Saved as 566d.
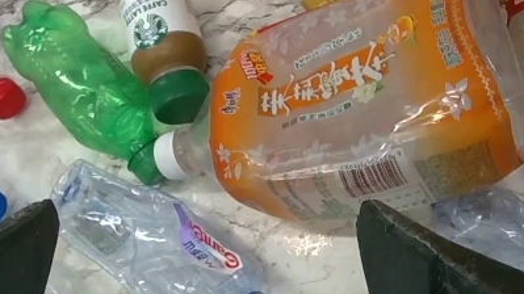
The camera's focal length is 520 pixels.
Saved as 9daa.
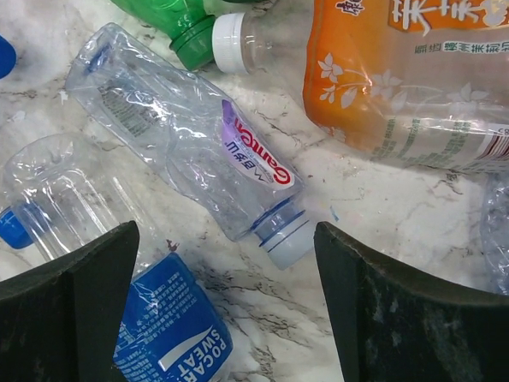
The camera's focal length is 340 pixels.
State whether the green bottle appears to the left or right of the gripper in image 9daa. Left
